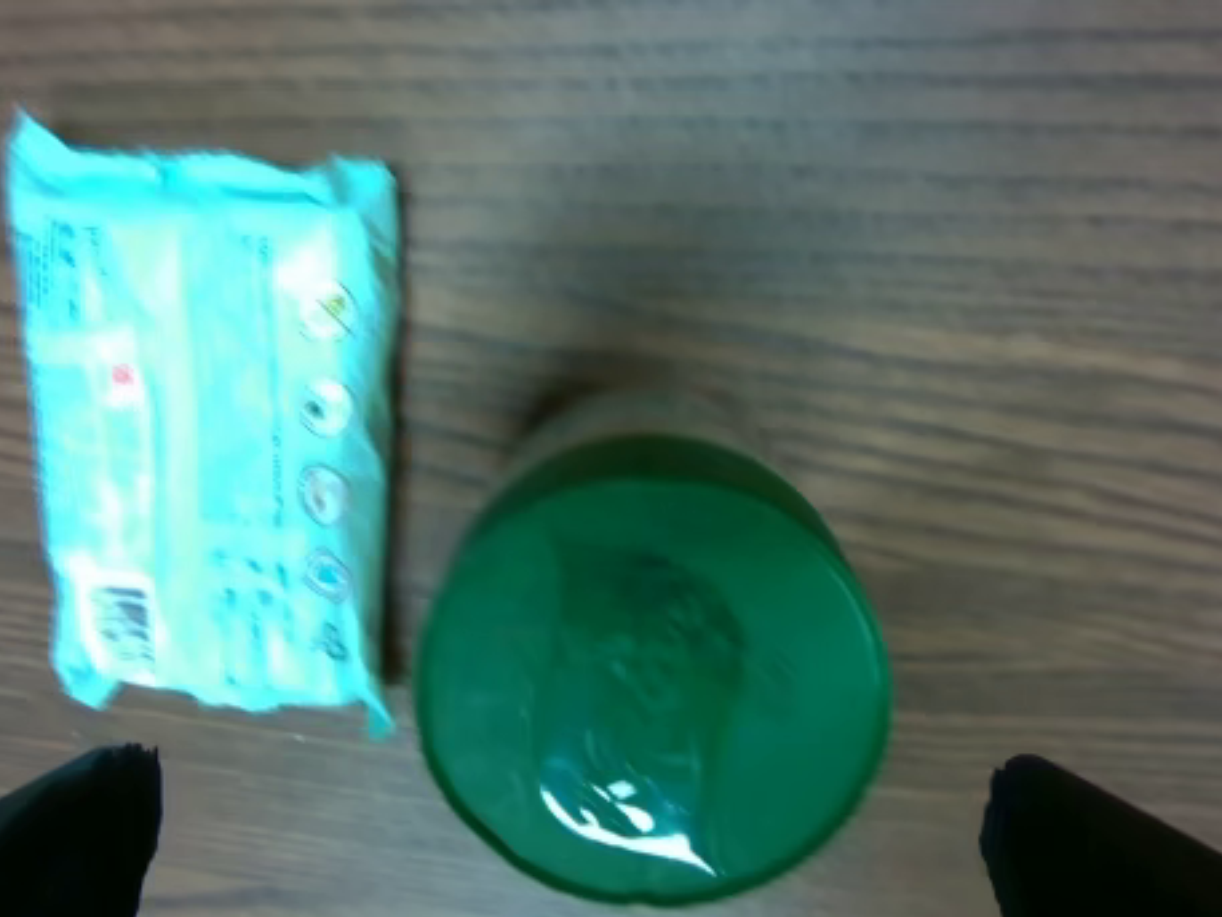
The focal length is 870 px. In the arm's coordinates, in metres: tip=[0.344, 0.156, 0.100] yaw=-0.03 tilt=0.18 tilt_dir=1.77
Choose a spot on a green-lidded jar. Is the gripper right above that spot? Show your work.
Green-lidded jar: at (656, 677)
Where the gripper would land: (578, 734)
Gap right in the image ≈ 0.009 m
Gap up in the image ≈ 0.008 m
Image right, in the arm's axes = (cos(yaw), sin(yaw)) = (cos(-0.03), sin(-0.03)) = (1.000, -0.030)
Image up, in the arm's axes = (-sin(yaw), cos(yaw)) = (0.030, 1.000)
Move = gap right · image right + gap up · image up = 0.009 · (1.000, -0.030) + 0.008 · (0.030, 1.000) = (0.009, 0.008) m
Goal = tip + move = (0.344, 0.156) + (0.009, 0.008) = (0.353, 0.164) m
Distance to move = √(0.009² + 0.008²) = 0.012 m
Lined up (within 0.02 m)? 0.012 < 0.02, so yes
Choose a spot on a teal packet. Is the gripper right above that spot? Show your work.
Teal packet: at (204, 257)
Where the gripper would land: (578, 734)
Gap right in the image ≈ -0.076 m
Gap up in the image ≈ 0.057 m
Image right, in the arm's axes = (cos(yaw), sin(yaw)) = (cos(-0.03), sin(-0.03)) = (1.000, -0.030)
Image up, in the arm's axes = (-sin(yaw), cos(yaw)) = (0.030, 1.000)
Move = gap right · image right + gap up · image up = -0.076 · (1.000, -0.030) + 0.057 · (0.030, 1.000) = (-0.074, 0.059) m
Goal = tip + move = (0.344, 0.156) + (-0.074, 0.059) = (0.270, 0.215) m
Distance to move = √((-0.074)² + 0.059²) = 0.095 m
Lined up (within 0.02 m)? 0.095 ≥ 0.02, so no
